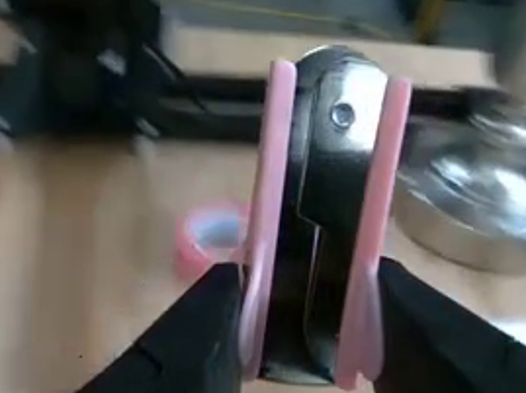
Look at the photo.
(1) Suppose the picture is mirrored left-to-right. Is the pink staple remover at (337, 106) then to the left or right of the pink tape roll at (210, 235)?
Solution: Left.
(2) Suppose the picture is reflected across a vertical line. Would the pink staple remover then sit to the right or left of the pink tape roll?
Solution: Left.
